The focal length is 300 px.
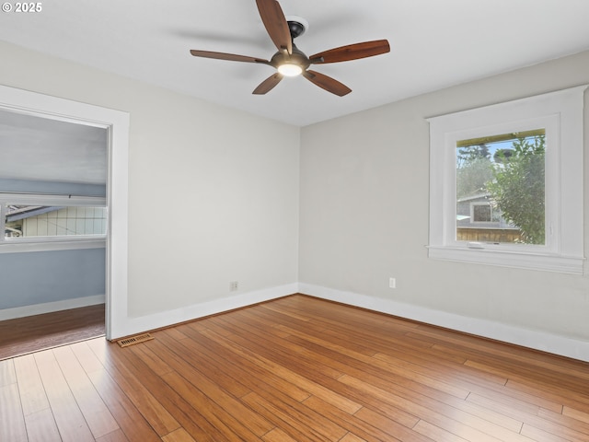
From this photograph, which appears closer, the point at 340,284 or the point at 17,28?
the point at 17,28

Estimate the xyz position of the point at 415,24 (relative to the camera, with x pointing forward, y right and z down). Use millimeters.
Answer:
(2178, 871, -1415)

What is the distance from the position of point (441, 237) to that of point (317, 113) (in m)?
2.24

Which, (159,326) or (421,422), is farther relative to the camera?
(159,326)

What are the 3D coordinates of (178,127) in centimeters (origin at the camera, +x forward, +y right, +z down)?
(341, -131, -105)

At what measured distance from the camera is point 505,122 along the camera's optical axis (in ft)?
9.59

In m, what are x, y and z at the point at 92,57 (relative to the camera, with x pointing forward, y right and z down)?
(2.65, -1.77, -1.43)

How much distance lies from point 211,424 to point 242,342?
1.16 meters

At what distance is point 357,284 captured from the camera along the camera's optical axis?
13.3ft

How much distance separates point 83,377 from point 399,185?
11.7 feet

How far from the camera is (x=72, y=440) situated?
1.61m

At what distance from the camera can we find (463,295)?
317cm

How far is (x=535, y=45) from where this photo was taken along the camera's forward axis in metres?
2.44

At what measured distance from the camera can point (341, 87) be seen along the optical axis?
2.53 metres

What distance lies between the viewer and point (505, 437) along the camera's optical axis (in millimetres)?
1645

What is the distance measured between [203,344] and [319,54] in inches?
103

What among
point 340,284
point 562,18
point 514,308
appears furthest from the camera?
point 340,284

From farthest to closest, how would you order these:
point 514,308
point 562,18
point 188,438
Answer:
point 514,308, point 562,18, point 188,438

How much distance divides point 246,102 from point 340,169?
1.54 meters

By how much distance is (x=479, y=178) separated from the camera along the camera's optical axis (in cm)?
316

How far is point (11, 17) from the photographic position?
2119mm

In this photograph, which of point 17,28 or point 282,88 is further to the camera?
point 282,88

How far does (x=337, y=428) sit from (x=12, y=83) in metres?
3.48
